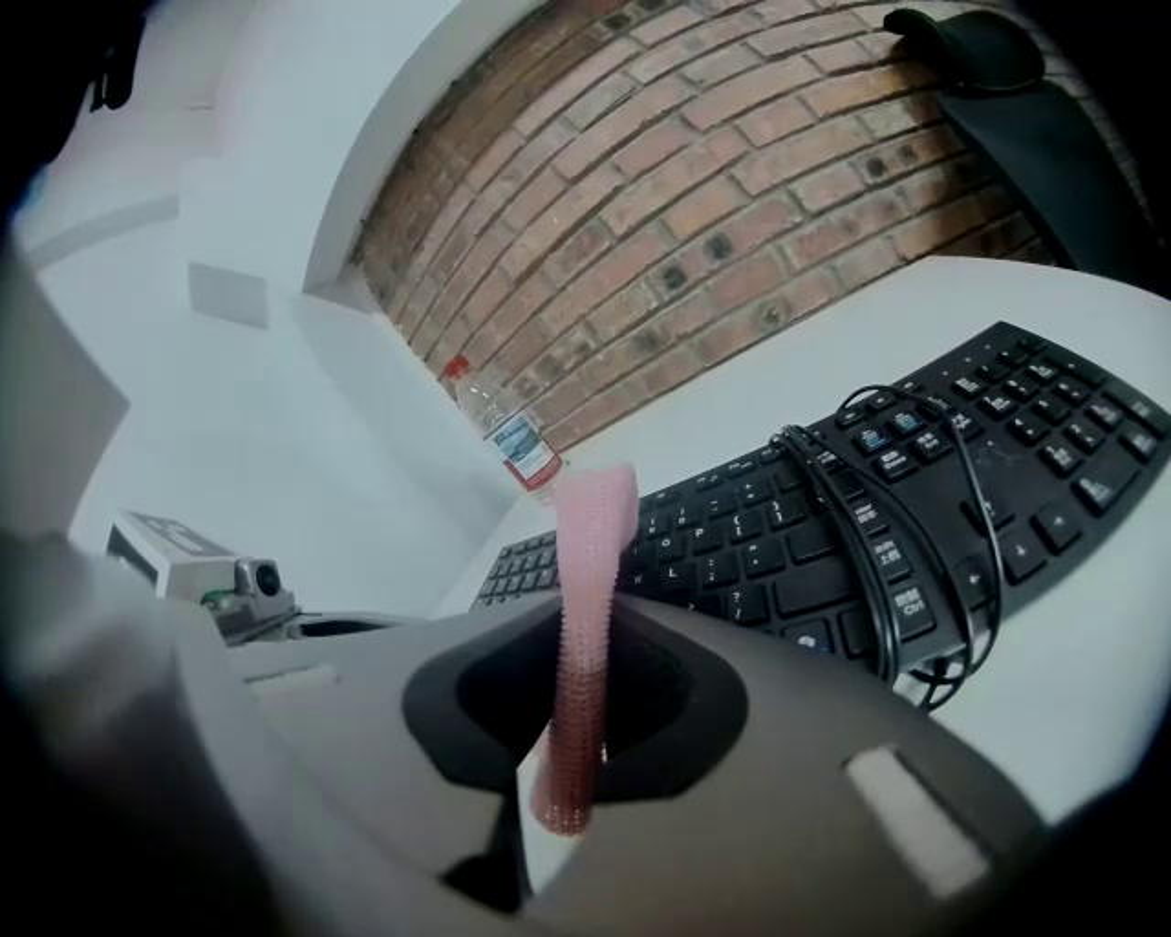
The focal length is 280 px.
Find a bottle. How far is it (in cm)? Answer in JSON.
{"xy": [489, 405], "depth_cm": 32.2}
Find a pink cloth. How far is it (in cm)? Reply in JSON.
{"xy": [595, 502], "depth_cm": 10.0}
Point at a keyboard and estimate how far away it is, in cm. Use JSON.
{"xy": [741, 544], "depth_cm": 11.0}
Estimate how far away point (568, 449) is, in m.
0.57
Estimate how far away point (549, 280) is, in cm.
40.5
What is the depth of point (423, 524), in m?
0.48
